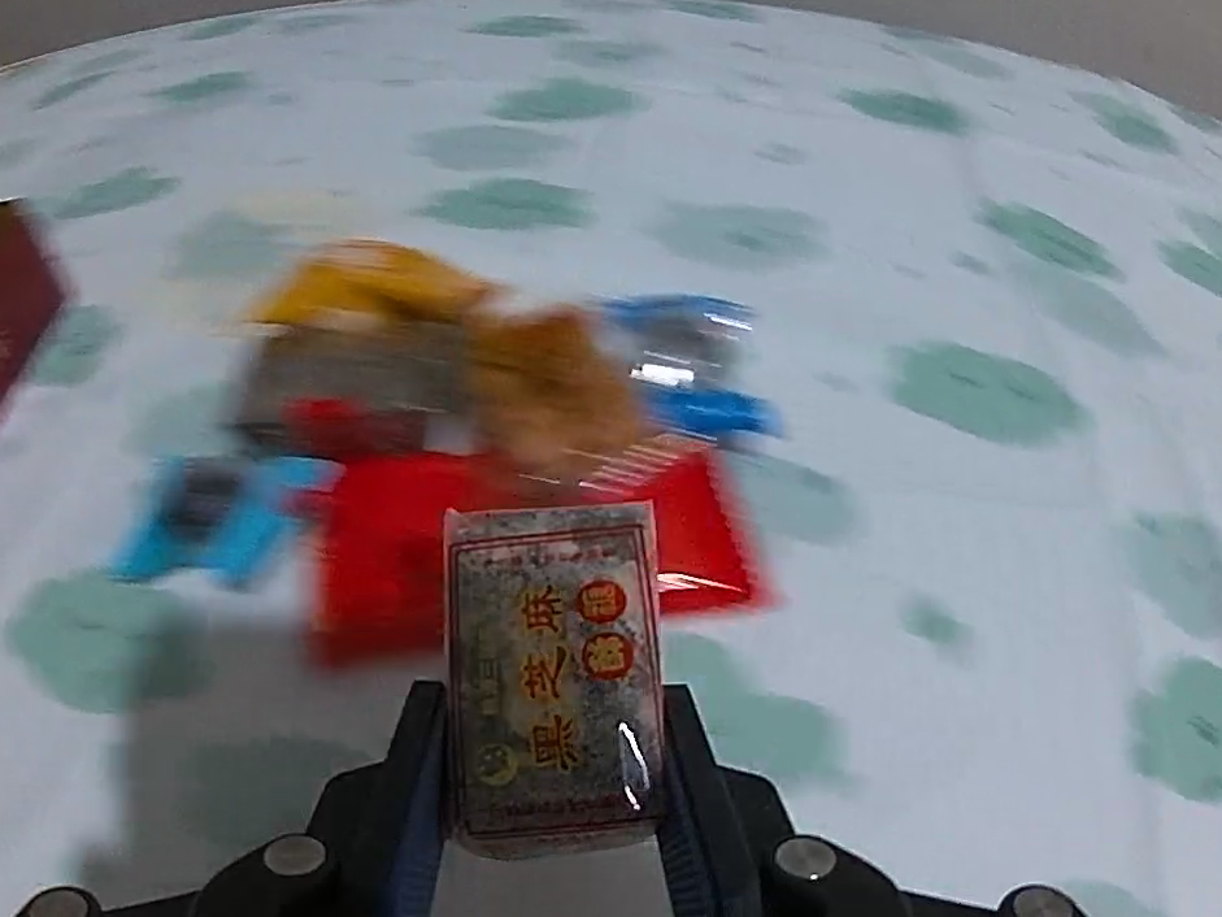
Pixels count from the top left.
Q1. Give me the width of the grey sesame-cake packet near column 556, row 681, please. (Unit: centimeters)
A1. ~3.0 cm

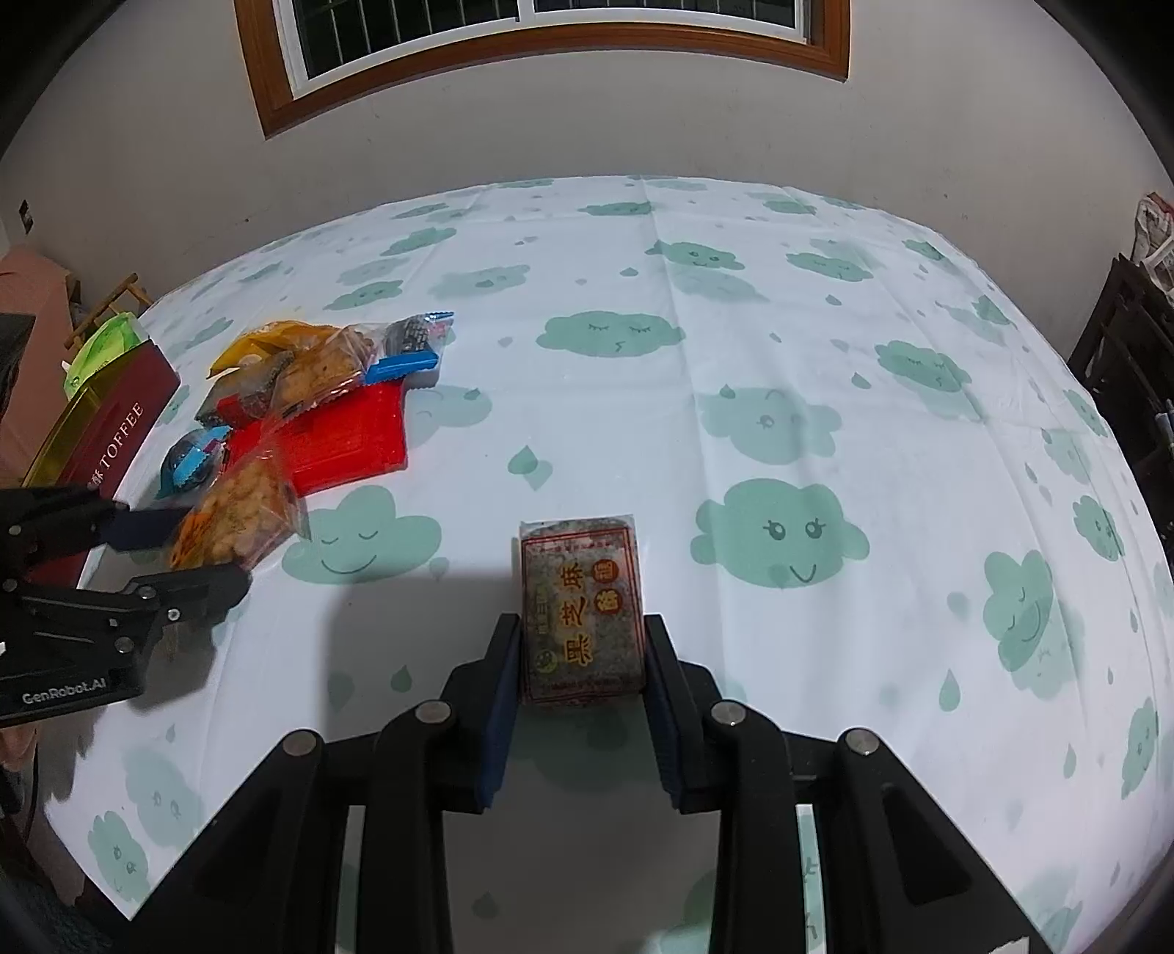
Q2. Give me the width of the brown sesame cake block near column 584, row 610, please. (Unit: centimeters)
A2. ~3.0 cm

